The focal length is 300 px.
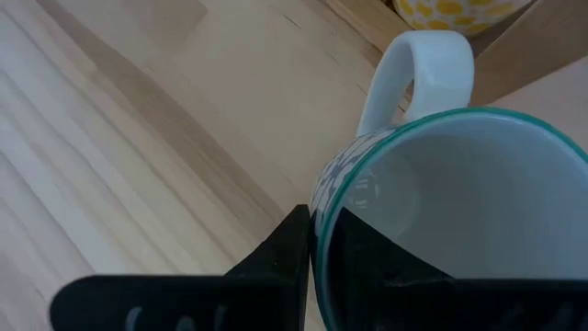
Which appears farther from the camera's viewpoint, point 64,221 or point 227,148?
point 64,221

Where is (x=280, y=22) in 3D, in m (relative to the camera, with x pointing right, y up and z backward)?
(-0.011, 0.104, -0.210)

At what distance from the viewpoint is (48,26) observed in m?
0.257

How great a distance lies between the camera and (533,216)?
0.356 ft

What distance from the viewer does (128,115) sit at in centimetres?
23.5

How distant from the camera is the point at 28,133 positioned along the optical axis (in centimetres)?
25.7

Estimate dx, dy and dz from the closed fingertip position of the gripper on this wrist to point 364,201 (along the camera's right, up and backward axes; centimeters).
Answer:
(2.6, 0.1, -4.8)

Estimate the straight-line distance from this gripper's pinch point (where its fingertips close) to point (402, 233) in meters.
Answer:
0.069

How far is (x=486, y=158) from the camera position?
11.4 cm

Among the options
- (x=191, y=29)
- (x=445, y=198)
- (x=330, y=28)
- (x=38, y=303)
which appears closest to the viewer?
(x=445, y=198)

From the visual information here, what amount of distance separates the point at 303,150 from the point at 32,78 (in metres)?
0.252

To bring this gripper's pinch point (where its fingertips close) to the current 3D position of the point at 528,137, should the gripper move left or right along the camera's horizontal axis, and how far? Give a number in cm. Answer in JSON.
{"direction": "right", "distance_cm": 6.0}

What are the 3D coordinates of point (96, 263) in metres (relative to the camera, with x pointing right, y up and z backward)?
(-0.161, -0.076, -0.237)

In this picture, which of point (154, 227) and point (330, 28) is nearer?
point (330, 28)

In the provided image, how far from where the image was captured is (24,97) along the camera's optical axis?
0.260 m

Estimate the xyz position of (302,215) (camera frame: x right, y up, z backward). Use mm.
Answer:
(2, -15, -94)

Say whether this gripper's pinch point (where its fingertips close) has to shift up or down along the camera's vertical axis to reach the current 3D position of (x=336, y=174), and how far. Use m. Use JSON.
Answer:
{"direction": "up", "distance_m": 0.017}

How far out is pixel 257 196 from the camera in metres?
0.209

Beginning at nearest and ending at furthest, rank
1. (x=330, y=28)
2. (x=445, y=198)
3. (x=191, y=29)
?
(x=445, y=198) → (x=330, y=28) → (x=191, y=29)

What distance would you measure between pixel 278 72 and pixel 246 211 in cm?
10.0

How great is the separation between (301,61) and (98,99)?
0.171 m

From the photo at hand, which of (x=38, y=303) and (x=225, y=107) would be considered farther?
(x=38, y=303)

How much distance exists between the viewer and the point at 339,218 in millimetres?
91

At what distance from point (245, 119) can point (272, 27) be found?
69 mm

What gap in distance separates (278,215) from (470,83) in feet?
0.470

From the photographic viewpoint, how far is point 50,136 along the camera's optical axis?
252mm

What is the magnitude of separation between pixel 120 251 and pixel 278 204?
13.5 cm
